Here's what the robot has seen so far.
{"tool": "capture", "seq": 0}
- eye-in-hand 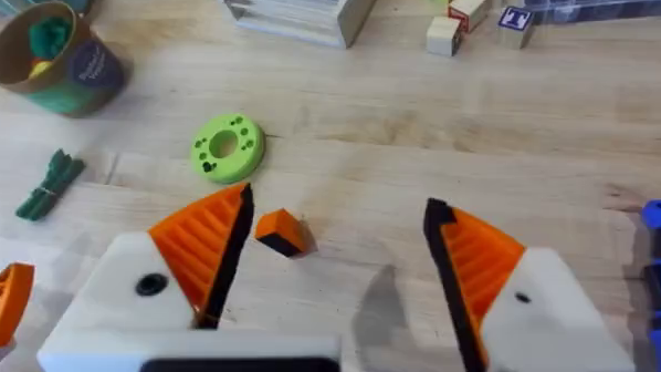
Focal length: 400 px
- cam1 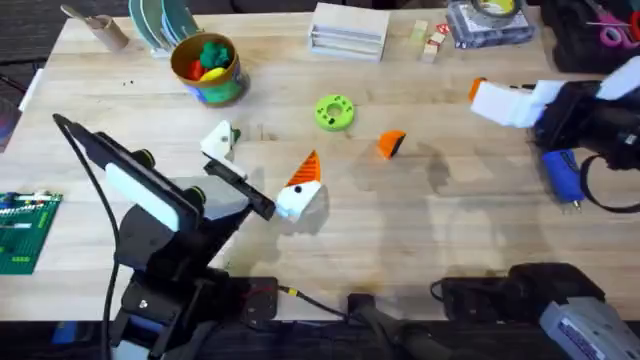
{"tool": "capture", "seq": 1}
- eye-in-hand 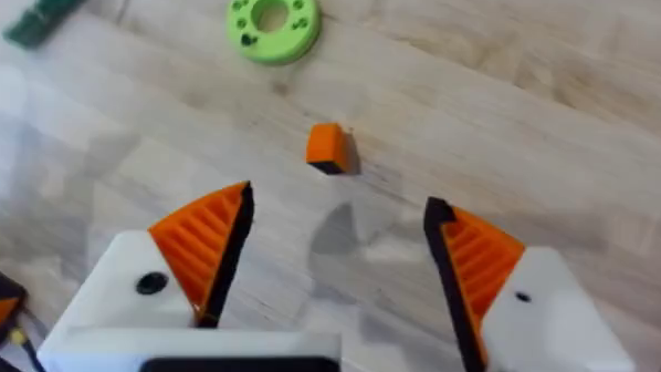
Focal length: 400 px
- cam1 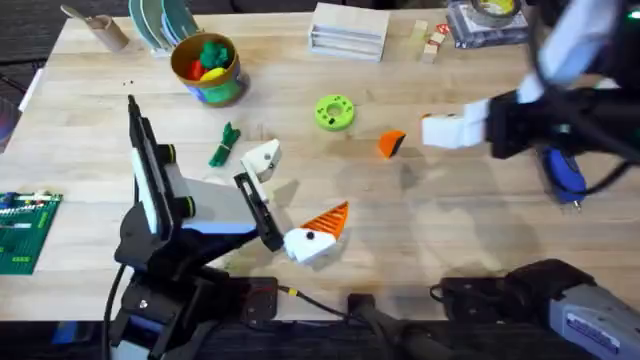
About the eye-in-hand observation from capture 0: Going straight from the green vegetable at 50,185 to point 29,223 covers 6.2cm.
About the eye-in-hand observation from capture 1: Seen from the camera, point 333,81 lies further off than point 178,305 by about 26.0cm.
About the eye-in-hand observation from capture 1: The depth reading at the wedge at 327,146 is 29.4cm.
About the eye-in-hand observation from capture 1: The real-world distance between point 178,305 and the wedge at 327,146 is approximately 18.9cm.
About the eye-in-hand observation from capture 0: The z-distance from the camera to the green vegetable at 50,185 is 53.1cm.
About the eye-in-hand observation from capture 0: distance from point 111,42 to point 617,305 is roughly 73.7cm
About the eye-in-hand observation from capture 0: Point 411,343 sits 36.7cm from the camera.
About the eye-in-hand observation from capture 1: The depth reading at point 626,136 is 33.4cm.
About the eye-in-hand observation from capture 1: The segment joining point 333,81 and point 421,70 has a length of 8.2cm.
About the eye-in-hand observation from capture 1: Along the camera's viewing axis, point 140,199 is 40.4cm out.
